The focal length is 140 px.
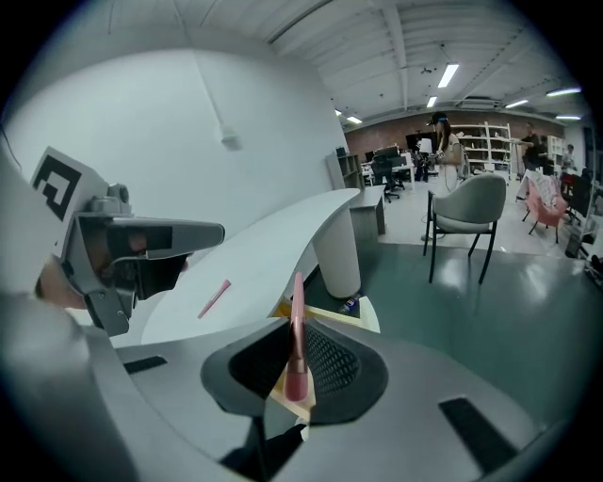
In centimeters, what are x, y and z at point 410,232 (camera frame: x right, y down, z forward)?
(167.8, -23.3, 182.1)

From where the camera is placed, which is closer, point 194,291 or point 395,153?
point 194,291

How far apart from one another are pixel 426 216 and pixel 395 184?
6.577 feet

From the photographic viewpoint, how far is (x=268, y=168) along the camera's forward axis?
36.47 inches

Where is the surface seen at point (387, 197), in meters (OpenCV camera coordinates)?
(2.327, -1.315, 3.265)

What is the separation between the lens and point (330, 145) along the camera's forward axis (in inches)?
60.33

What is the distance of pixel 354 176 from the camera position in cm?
176.5

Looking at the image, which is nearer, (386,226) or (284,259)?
(284,259)

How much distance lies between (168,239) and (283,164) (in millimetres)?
1132

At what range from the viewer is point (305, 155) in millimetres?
1210

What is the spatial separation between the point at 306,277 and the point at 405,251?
102.3 cm

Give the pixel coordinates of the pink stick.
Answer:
(298, 330)

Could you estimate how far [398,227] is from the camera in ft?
6.711

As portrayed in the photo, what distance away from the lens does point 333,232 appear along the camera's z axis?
774 mm

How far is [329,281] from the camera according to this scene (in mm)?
1011

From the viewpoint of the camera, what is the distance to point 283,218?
71.4cm

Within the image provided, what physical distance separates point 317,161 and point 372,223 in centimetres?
91.0

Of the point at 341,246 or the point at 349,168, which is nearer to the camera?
the point at 341,246
